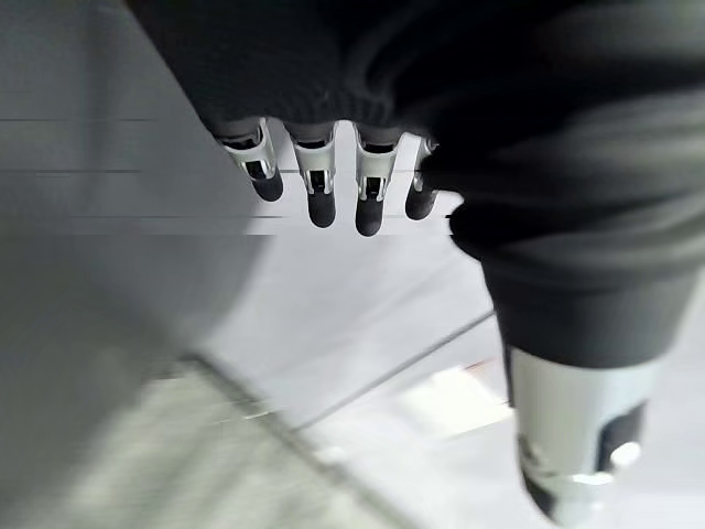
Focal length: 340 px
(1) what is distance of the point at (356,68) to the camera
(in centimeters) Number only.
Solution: 6.9
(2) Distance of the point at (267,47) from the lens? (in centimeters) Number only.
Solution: 7.0
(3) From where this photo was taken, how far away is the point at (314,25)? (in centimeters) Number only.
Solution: 6.3
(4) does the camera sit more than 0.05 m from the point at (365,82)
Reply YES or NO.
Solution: YES
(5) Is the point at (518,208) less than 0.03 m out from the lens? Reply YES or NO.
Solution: NO
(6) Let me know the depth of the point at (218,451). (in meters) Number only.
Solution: 0.634
